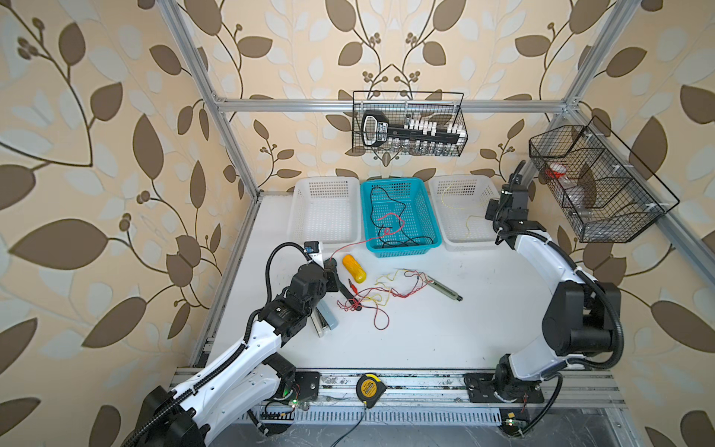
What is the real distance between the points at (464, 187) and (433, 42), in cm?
56.9
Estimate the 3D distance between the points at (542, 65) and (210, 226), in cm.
119.9
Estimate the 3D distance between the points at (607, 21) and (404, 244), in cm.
87.7
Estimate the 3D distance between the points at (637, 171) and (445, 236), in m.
0.52
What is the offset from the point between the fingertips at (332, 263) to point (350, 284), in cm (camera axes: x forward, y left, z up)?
13.5, -4.3, -9.3
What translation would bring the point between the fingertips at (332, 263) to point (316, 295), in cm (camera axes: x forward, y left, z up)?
-18.9, 1.3, -4.4
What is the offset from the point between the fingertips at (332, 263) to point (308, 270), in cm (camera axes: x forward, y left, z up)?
-20.5, 2.8, 1.4
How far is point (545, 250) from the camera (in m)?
0.56
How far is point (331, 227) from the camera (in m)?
1.11
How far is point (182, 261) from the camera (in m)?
0.81
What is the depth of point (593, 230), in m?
0.65
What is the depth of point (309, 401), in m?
0.73
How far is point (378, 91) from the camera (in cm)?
90.9
